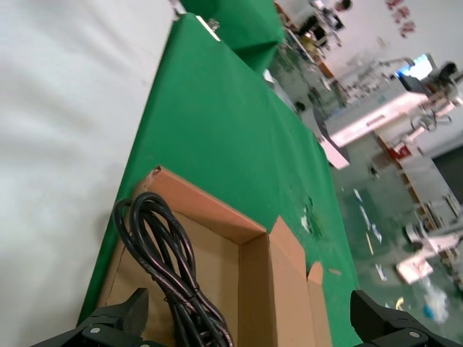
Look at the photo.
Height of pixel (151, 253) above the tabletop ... 66 millimetres
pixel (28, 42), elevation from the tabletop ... 0 millimetres
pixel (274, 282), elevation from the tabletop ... 49 millimetres
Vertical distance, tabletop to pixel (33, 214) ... 0 millimetres
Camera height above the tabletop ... 252 millimetres
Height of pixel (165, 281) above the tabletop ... 54 millimetres
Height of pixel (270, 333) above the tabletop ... 40 millimetres
